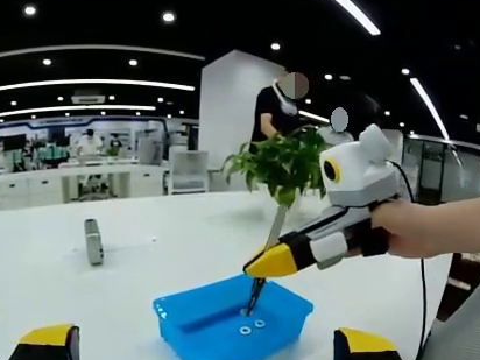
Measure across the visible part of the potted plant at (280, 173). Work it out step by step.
Real size ≈ 23.2 cm
Edges: (271, 138), (290, 207)
Apparent size = √((290 − 271)² + (207 − 138)²) = 72 px
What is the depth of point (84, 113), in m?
4.630
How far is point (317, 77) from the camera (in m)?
3.528
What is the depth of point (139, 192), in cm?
274.2
